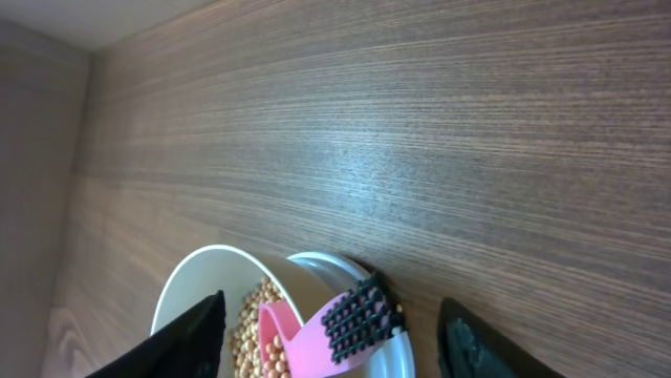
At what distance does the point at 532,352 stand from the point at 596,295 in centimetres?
4.5

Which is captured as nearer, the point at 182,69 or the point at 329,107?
the point at 329,107

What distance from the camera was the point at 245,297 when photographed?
10.42 inches

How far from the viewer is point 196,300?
0.25 m

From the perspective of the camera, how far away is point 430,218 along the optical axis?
9.01 inches

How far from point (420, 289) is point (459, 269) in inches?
1.19

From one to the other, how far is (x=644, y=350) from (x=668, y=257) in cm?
4.5

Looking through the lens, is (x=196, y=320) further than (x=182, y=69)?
No

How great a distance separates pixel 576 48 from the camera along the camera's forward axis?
0.19 metres

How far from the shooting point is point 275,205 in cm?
32.6

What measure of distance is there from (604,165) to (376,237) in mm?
142

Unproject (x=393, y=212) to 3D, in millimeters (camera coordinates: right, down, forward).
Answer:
(45, 18, 247)

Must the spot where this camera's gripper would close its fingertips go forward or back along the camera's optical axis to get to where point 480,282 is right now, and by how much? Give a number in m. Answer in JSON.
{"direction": "forward", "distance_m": 0.110}

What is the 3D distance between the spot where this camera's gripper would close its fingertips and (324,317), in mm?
25

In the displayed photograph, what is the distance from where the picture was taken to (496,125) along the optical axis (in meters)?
0.21

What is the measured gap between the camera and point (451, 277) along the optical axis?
216 mm

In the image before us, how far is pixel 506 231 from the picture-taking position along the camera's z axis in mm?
199

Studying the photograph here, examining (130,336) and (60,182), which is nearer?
(130,336)

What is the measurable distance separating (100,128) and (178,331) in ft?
2.48

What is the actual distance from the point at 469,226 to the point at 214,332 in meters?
0.17

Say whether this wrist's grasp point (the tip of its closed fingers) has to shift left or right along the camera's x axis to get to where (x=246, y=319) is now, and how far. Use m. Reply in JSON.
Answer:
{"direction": "left", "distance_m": 0.065}

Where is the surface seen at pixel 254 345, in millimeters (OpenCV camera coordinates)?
(-56, 113, 244)

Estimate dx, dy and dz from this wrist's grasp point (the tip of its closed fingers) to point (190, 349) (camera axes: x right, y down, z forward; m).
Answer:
(-0.030, -0.001, -0.023)

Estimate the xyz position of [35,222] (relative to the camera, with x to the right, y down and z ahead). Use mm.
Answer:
(-643, 73, 728)

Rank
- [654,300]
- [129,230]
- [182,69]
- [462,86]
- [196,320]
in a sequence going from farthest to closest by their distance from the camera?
1. [129,230]
2. [182,69]
3. [462,86]
4. [654,300]
5. [196,320]

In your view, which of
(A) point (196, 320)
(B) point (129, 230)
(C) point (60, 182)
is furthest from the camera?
(C) point (60, 182)

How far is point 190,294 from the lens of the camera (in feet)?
0.80
